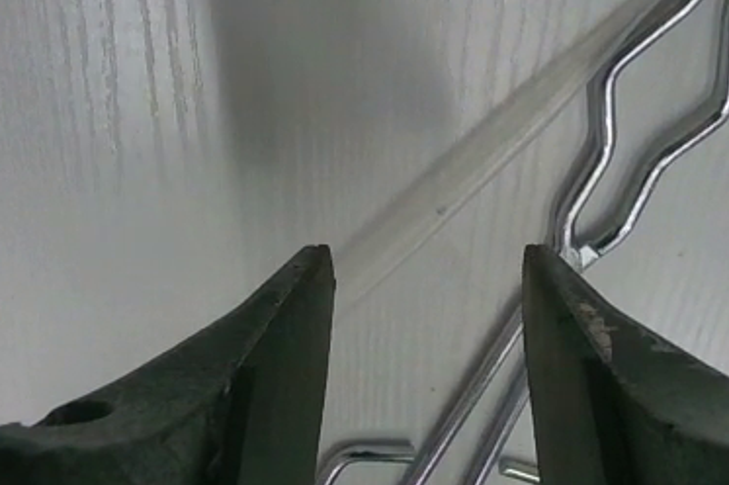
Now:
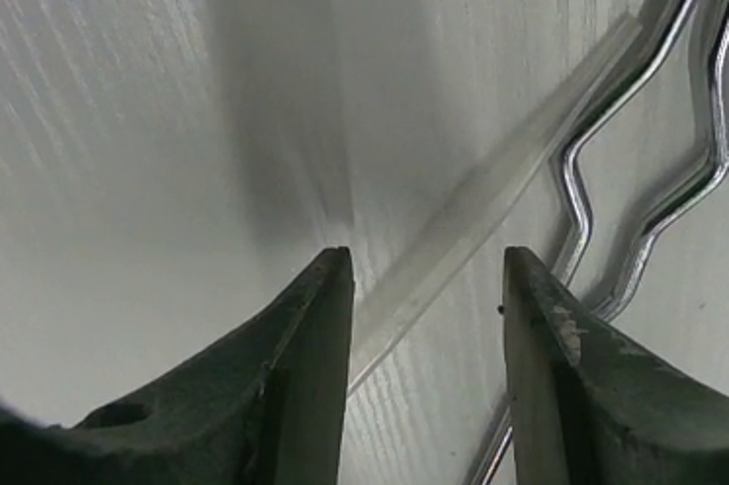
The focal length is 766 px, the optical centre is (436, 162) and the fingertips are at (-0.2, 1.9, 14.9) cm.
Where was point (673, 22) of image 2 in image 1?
out of view
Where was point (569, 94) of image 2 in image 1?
[619, 21]
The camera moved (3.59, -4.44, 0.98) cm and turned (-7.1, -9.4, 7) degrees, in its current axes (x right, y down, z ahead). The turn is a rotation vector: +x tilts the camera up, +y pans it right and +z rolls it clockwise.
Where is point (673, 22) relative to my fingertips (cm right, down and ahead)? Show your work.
Same point in image 1: out of view, so can't triangulate
Depth ≈ 13.3 cm
Right of the camera = (x - centre x) * depth / focal length = (673 - 436) * 13.3 / 766 = 4.1 cm
Down from the camera = (y - centre y) * depth / focal length = (22 - 162) * 13.3 / 766 = -2.4 cm
Offset = (right, down, depth) - fingertips = (4.1, -2.4, 13.3) - (-0.2, 1.9, 14.9) = (4.3, -4.3, -1.6) cm
Would closing now pinch that exact spot? no
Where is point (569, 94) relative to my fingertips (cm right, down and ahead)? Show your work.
Same point in image 1: (619, 21)
Lens distortion: small
Without the rotation = (619, 21) rotated by (7.1, 9.4, -7) degrees = (741, -122)
Disparity in y = -122 - 94 = -216 px
Pixels from centre = -122 - 162 = -284 px
Depth = (focal length * move down - pixels from centre * move ahead) / disparity = (766 * (-4.44) - (-284) * 0.98) / (-216) = (-3401.04 - (-278.32)) / (-216) = -3122.72 / (-216) = 14.5 cm
Right of the camera = (x - centre x) * depth / focal length = (569 - 436) * 14.5 / 766 = 2.5 cm
Down from the camera = (y - centre y) * depth / focal length = (94 - 162) * 14.5 / 766 = -1.3 cm
Offset = (right, down, depth) - fingertips = (2.5, -1.3, 14.5) - (-0.2, 1.9, 14.9) = (2.7, -3.2, -0.4) cm
Would closing now pinch that exact spot? no
